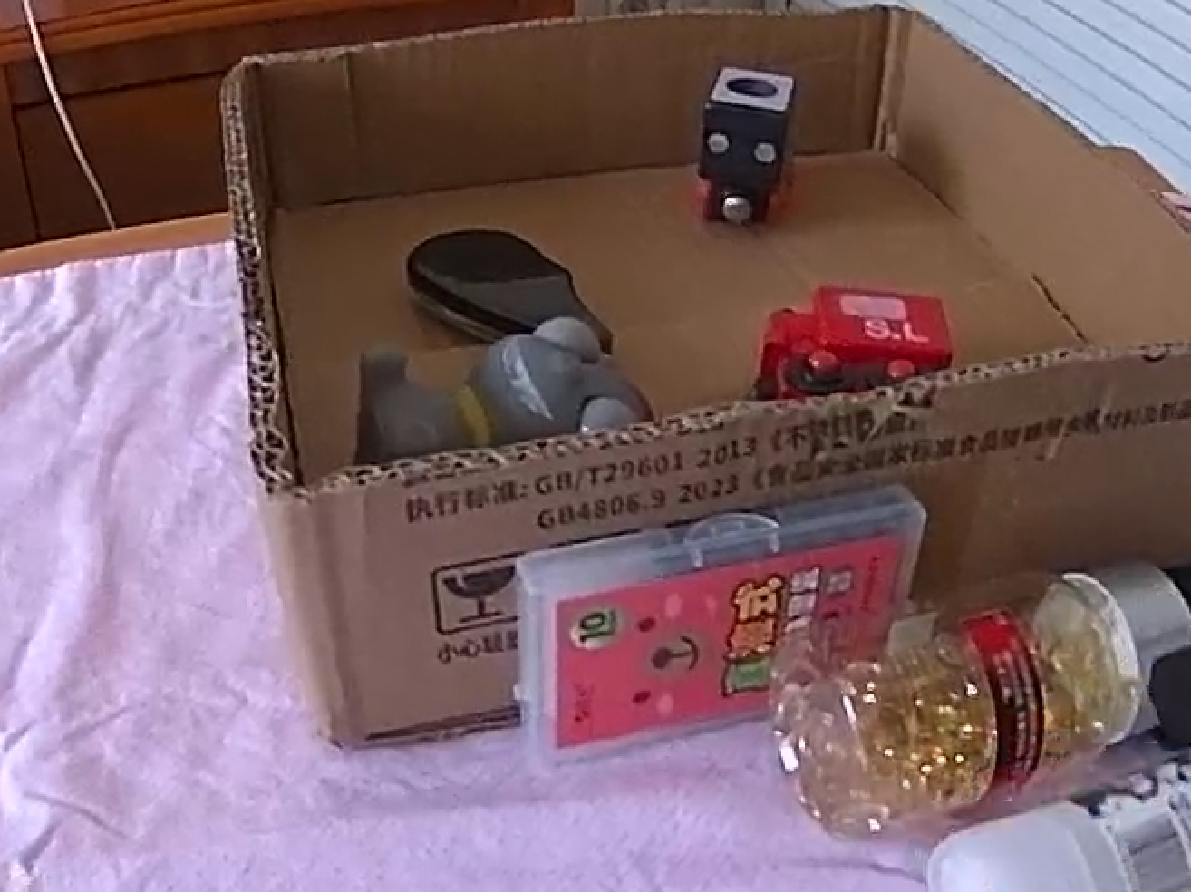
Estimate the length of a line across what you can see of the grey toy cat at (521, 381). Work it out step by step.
Physical span ≈ 6.2 cm
Opposite edges: (362, 405), (616, 368)
Apparent span = sqrt((616 - 362)^2 + (405 - 368)^2) = 257 px
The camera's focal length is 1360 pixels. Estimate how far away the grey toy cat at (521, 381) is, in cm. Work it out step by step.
Depth = focal length * physical span / apparent span = 1360 * 6.2 / 257 = 32.8 cm
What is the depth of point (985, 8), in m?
0.99
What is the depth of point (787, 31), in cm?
46.2
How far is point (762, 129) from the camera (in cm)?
41.4
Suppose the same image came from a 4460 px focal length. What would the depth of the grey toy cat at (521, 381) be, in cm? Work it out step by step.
Depth = focal length * physical span / apparent span = 4460 * 6.2 / 257 = 107.6 cm
